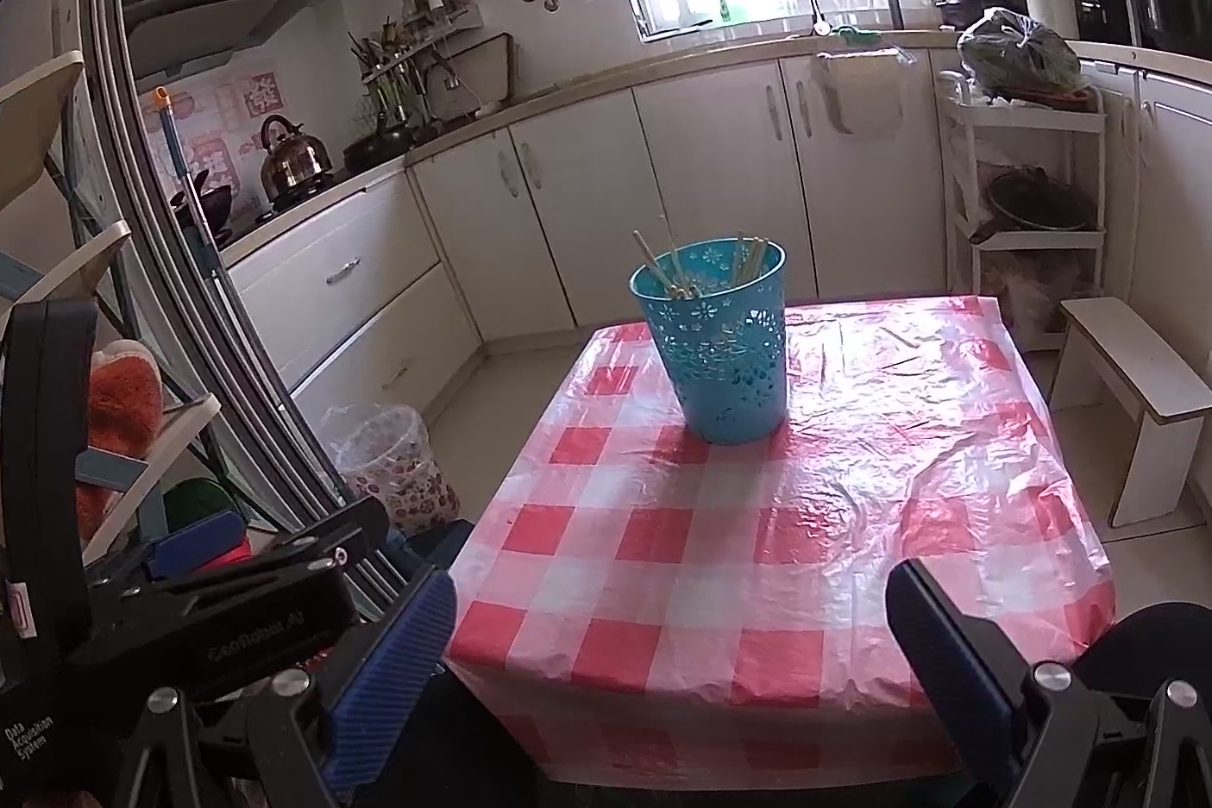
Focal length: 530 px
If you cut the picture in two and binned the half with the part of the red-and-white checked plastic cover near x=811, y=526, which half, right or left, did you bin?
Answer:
Right
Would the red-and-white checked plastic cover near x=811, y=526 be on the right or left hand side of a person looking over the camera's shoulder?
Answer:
Right
